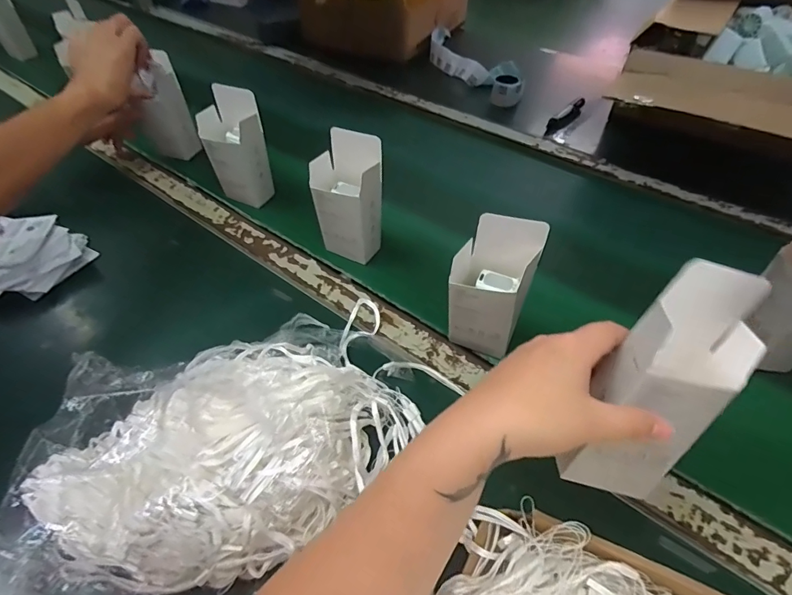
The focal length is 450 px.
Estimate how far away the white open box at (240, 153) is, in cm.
60.5
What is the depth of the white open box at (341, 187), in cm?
52.3
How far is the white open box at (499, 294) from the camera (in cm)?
42.7
